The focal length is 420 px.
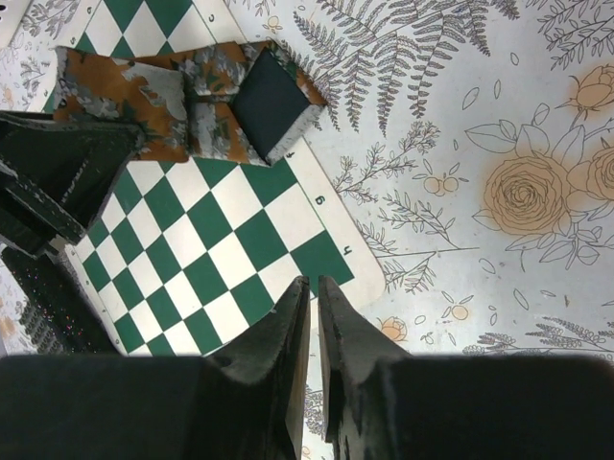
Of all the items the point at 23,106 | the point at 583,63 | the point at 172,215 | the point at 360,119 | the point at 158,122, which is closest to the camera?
the point at 583,63

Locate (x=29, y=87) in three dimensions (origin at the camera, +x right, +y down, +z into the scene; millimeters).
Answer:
(-288, -148, 434)

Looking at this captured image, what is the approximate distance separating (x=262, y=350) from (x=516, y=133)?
0.183 meters

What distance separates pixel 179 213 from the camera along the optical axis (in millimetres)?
351

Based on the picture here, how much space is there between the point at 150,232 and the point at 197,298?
0.247ft

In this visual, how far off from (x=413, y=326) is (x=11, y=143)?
0.238m

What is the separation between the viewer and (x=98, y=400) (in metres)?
0.032

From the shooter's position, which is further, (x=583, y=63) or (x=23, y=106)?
(x=23, y=106)

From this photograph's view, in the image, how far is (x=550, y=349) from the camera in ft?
0.720

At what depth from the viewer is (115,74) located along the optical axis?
0.245 meters

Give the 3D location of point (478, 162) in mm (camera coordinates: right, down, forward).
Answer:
(91, -36, 218)

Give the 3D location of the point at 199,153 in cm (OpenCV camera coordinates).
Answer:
(-8.0, -5.7, 31.0)

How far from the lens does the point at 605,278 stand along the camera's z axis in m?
0.199

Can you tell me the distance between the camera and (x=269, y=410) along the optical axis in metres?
0.064

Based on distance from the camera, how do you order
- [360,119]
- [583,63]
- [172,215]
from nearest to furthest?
[583,63], [360,119], [172,215]

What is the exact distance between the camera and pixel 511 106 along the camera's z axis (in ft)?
0.669

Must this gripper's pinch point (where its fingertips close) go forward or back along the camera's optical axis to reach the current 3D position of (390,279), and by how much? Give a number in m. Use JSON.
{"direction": "forward", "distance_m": 0.112}

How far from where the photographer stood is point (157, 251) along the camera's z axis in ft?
1.242

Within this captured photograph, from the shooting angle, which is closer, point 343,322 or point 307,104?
point 343,322

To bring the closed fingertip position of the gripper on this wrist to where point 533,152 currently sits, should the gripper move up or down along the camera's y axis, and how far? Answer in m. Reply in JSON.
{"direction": "up", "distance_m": 0.058}

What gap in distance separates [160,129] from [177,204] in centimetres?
9.1

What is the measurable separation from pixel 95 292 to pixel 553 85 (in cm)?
45.6

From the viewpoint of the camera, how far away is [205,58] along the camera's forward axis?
284 millimetres

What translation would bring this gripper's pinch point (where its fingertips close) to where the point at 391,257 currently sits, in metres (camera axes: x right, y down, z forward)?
(0.050, -0.003, 0.108)

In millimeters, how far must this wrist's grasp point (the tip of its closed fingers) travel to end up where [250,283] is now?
183

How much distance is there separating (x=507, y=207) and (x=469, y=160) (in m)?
0.032
